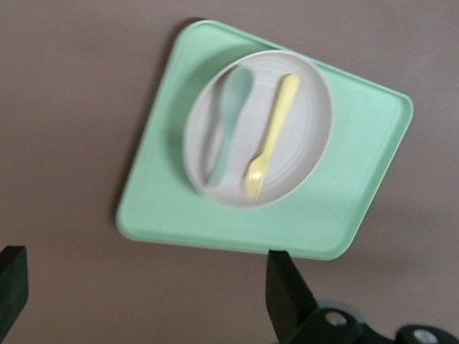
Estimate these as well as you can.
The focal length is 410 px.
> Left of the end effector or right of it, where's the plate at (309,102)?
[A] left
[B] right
B
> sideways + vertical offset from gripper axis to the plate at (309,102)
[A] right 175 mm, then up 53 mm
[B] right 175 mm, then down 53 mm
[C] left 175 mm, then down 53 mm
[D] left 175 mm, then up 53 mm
A
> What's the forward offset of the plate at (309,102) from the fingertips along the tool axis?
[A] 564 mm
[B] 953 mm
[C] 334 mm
C
